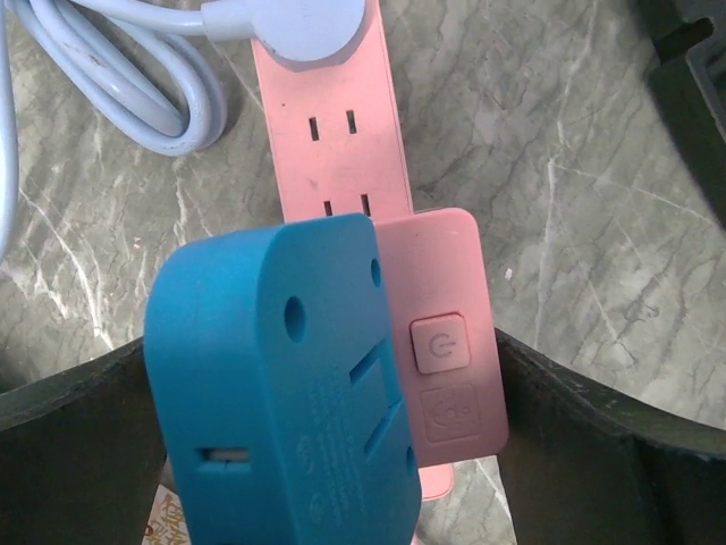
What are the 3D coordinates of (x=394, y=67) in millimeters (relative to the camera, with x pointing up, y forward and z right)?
(78, 188, 12)

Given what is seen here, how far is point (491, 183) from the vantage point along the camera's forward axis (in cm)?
19.2

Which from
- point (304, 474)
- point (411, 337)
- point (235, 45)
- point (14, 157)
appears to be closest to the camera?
point (304, 474)

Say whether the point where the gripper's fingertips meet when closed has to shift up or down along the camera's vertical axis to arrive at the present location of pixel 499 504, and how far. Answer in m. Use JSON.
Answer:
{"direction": "down", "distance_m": 0.080}

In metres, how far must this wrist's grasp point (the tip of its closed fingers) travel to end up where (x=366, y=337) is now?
0.06

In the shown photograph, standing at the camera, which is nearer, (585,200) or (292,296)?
(292,296)

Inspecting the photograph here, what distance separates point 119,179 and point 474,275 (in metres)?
0.15

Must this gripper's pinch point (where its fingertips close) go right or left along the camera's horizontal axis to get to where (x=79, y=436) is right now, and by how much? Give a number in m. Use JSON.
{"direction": "left", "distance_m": 0.043}

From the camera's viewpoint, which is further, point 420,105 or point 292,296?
point 420,105

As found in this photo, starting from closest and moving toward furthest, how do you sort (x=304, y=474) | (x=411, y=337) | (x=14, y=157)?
(x=304, y=474) → (x=411, y=337) → (x=14, y=157)

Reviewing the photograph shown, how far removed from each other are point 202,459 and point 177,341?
0.62 inches

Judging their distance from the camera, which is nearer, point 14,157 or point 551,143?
point 14,157

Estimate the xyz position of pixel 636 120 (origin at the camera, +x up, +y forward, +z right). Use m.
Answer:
(0.058, 0.189, 0.105)

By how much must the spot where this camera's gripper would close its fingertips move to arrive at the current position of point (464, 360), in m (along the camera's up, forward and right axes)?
(-0.001, -0.040, 0.031)

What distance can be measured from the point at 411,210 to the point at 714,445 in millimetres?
114

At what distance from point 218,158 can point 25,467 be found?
140 millimetres

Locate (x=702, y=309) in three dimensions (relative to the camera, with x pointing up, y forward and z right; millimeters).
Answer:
(-15, 197, 136)

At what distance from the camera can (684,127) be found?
174 mm

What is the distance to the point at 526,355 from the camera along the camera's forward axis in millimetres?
115

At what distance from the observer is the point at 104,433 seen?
0.316 feet

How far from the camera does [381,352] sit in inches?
3.73

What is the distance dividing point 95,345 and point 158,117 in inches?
3.83

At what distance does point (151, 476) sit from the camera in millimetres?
119

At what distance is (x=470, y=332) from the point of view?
0.11m

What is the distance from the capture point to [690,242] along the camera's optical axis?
194mm

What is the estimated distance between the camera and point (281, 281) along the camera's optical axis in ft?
0.21
